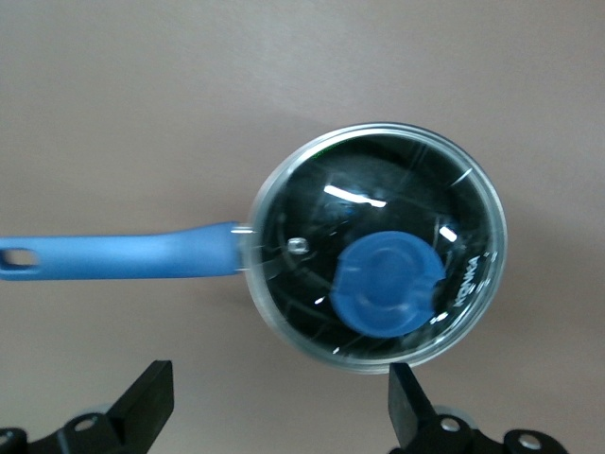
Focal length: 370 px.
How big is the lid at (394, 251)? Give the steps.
Real size: about 17.0 cm
Edge pixels: (255, 205), (496, 286)
Size in the image = sqrt((496 - 255)^2 + (286 - 205)^2) = 254 px
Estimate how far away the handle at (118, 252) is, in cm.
23.8
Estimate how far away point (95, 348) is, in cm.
35.5
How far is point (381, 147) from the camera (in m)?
0.229
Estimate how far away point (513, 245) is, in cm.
31.9
